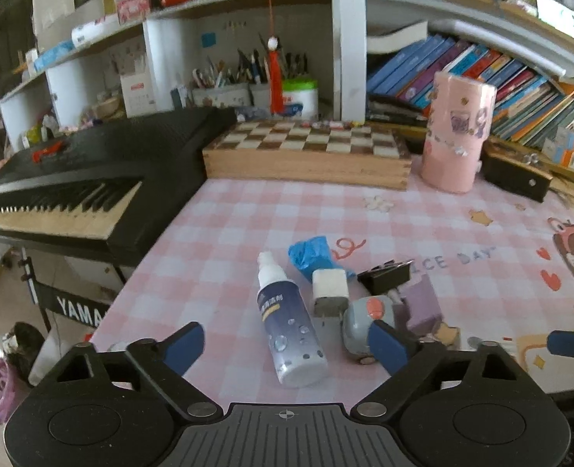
Of the spray bottle at 289,329 and the pink cylinder holder at 457,133, which sits deeper in the scene?
the pink cylinder holder

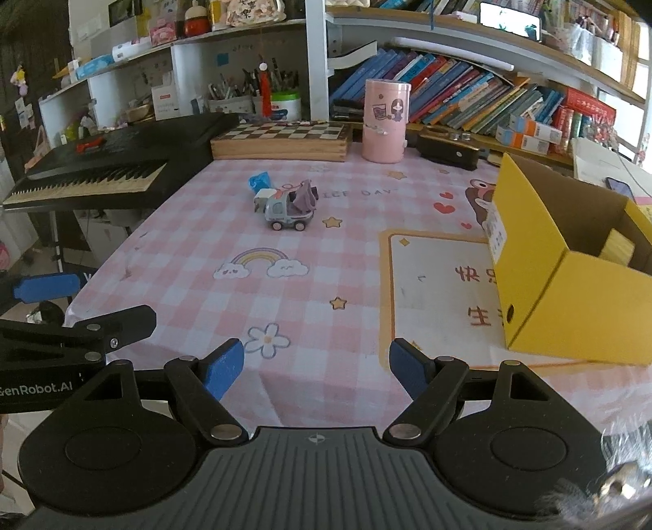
Of the point at 433,96 and the open yellow box at 567,265, which sits deeper in the scene?
the point at 433,96

